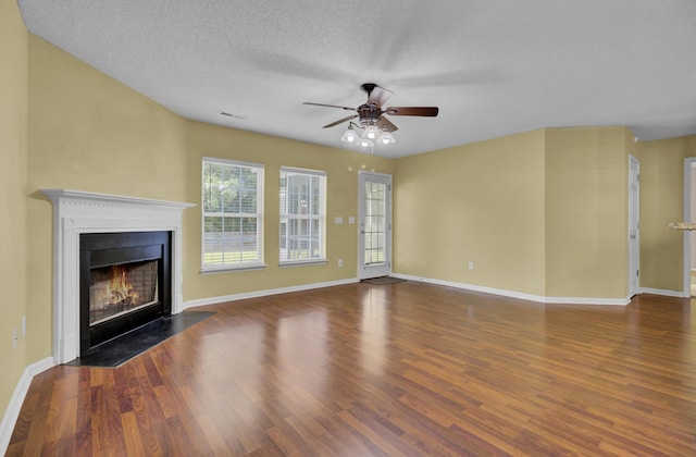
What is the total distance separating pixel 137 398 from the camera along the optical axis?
2125 millimetres

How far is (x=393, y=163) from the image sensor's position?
6.86 m

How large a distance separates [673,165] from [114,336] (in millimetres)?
7859

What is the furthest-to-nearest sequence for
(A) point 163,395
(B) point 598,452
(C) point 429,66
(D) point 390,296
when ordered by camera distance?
1. (D) point 390,296
2. (C) point 429,66
3. (A) point 163,395
4. (B) point 598,452

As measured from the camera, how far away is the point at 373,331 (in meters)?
3.46

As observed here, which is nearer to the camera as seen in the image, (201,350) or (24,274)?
(24,274)

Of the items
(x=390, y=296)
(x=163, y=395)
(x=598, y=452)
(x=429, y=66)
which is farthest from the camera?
(x=390, y=296)

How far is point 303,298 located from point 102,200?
2.83 metres

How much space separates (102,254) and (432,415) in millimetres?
3098

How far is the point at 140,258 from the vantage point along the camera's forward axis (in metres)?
3.51

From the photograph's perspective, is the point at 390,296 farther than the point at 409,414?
Yes

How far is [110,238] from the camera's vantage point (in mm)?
3080

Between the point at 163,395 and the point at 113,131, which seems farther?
the point at 113,131

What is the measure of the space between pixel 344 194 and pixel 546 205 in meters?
3.21

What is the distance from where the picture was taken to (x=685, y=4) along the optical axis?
2.01 meters

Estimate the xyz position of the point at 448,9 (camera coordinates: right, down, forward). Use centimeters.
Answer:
(64, -138, 207)

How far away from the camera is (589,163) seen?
4594 millimetres

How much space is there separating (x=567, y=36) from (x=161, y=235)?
4.29m

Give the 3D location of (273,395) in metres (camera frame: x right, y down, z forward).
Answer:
(-0.49, 1.10, 2.17)

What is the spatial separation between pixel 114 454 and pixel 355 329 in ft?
7.44

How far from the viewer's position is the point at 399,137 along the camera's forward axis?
520 centimetres

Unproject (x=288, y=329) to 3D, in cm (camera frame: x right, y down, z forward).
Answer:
(-63, 108, 351)

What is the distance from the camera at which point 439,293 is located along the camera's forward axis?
531cm
